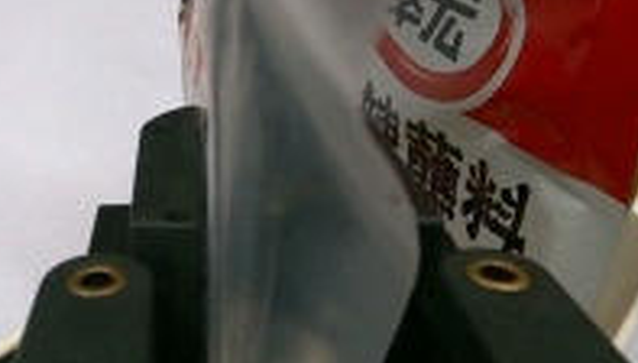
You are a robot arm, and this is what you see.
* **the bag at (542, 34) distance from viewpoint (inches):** 6.8
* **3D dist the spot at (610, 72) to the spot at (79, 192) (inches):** 10.0
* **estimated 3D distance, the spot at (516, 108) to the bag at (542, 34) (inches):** 0.8
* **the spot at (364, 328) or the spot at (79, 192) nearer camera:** spot at (364, 328)
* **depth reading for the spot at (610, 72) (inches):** 6.3
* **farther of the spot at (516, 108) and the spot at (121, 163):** spot at (121, 163)
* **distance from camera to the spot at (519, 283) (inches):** 3.1
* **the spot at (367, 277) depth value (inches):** 2.9
